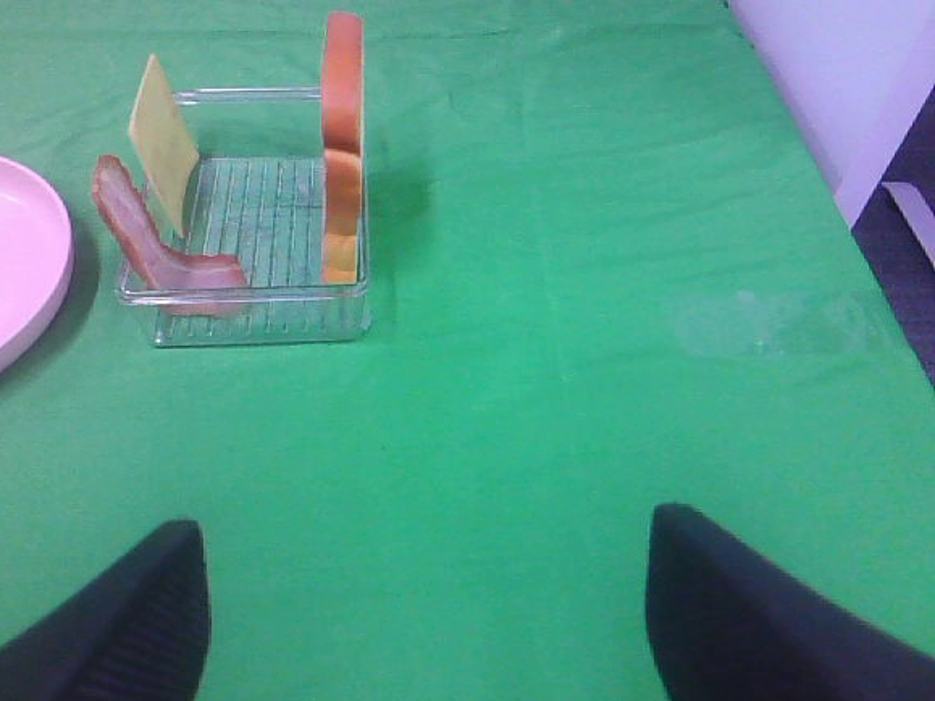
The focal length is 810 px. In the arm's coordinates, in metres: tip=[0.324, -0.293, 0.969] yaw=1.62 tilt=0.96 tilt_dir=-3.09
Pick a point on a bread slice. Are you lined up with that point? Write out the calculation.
Bread slice: pixel (341, 146)
Going straight down, the gripper lands: below the image
Gap right in the image ~ -0.032 m
Gap up in the image ~ 0.281 m
Image right, in the arm's axes = (cos(yaw), sin(yaw)) = (cos(1.62), sin(1.62)) = (-0.049, 0.999)
Image up, in the arm's axes = (-sin(yaw), cos(yaw)) = (-0.999, -0.049)
Move = gap right * image right + gap up * image up = -0.032 * (-0.049, 0.999) + 0.281 * (-0.999, -0.049) = (-0.279, -0.046) m
Goal = tip + move = (0.324, -0.293) + (-0.279, -0.046) = (0.045, -0.339) m
Distance to move = sqrt((-0.279)**2 + (-0.046)**2) = 0.283 m
Lined up (within 0.02 m)? 0.283 >= 0.02, so no
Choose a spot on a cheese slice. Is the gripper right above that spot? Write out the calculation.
Cheese slice: pixel (163, 141)
Going straight down, the gripper lands: below the image
Gap right in the image ~ -0.150 m
Gap up in the image ~ 0.357 m
Image right, in the arm's axes = (cos(yaw), sin(yaw)) = (cos(1.62), sin(1.62)) = (-0.049, 0.999)
Image up, in the arm's axes = (-sin(yaw), cos(yaw)) = (-0.999, -0.049)
Move = gap right * image right + gap up * image up = -0.150 * (-0.049, 0.999) + 0.357 * (-0.999, -0.049) = (-0.349, -0.167) m
Goal = tip + move = (0.324, -0.293) + (-0.349, -0.167) = (-0.025, -0.460) m
Distance to move = sqrt((-0.349)**2 + (-0.167)**2) = 0.387 m
Lined up (within 0.02 m)? 0.387 >= 0.02, so no
